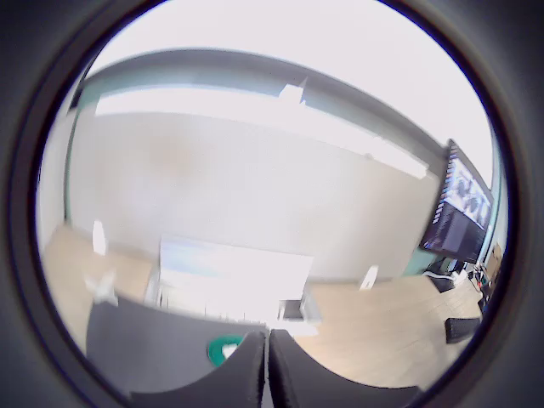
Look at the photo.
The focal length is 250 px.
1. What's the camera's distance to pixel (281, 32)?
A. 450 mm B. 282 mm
B. 282 mm
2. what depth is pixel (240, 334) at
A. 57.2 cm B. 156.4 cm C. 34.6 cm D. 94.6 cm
C. 34.6 cm
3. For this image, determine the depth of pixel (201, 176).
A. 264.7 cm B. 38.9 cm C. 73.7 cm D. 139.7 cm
B. 38.9 cm
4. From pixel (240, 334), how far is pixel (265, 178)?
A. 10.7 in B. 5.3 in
A. 10.7 in
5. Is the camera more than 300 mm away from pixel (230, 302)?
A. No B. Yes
B. Yes
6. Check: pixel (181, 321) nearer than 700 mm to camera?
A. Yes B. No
A. Yes
